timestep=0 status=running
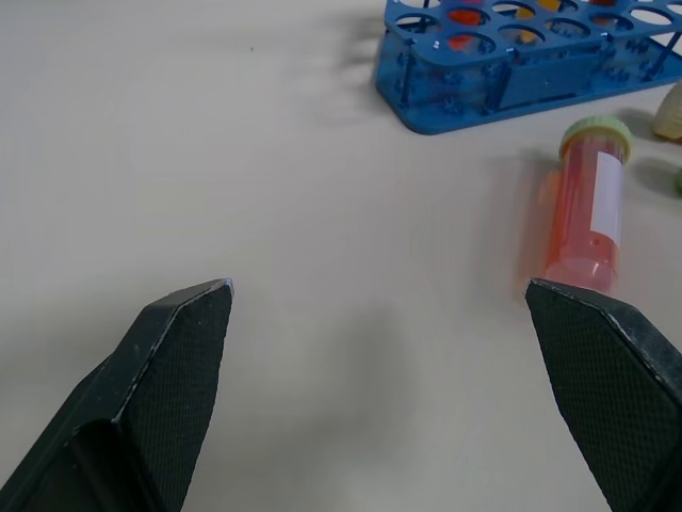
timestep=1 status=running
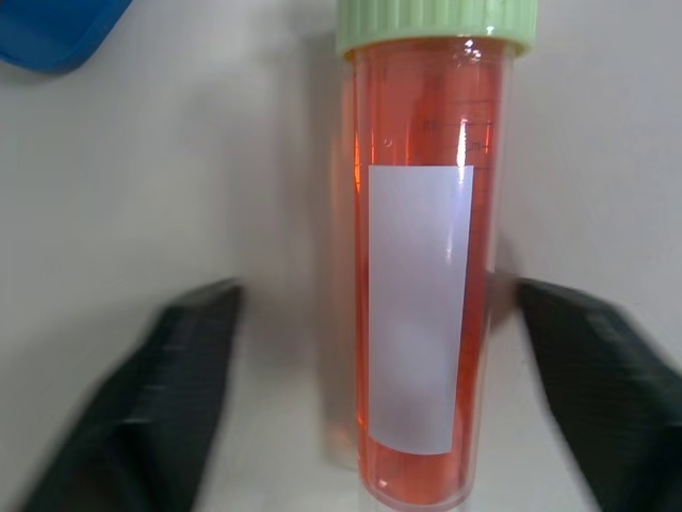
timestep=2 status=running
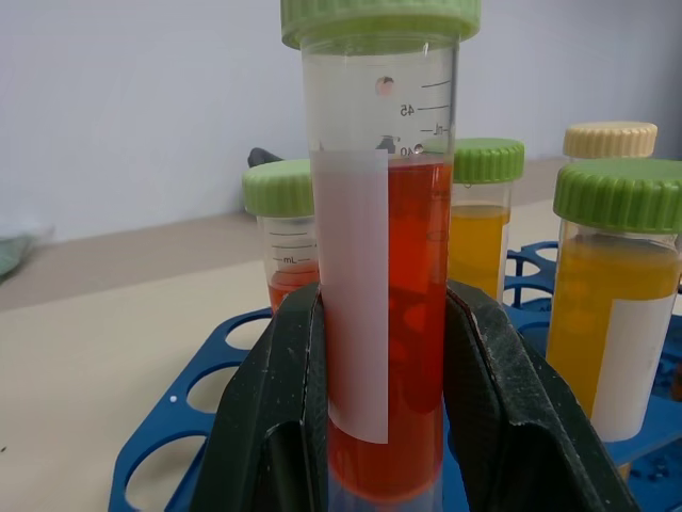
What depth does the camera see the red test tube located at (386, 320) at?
7.5 cm
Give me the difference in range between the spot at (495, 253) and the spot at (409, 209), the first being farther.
9.7 cm
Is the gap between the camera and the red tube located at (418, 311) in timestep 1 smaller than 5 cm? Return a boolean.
False
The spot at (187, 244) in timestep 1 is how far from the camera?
10.4 cm
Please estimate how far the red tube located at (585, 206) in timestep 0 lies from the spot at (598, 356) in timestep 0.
13.4 cm
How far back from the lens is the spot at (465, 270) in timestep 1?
7.9 cm
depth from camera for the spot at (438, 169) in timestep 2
7.2 cm
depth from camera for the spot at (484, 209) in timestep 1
7.9 cm
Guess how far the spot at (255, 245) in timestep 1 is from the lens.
10.4 cm
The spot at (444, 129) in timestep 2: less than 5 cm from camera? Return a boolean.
False
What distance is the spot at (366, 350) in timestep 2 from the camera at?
7.7 cm
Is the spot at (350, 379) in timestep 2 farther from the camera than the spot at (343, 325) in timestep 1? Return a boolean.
False
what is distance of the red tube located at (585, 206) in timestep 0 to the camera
18.4 cm
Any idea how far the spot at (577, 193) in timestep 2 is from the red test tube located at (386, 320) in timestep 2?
6.8 cm
